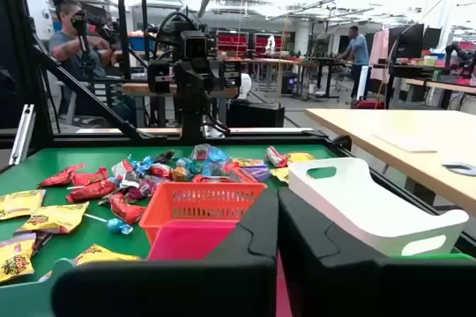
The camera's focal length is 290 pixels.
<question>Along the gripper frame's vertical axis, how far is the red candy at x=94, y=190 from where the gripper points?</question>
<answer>down: 15.7 cm</answer>
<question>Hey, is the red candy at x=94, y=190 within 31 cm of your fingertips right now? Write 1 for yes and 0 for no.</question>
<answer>0</answer>
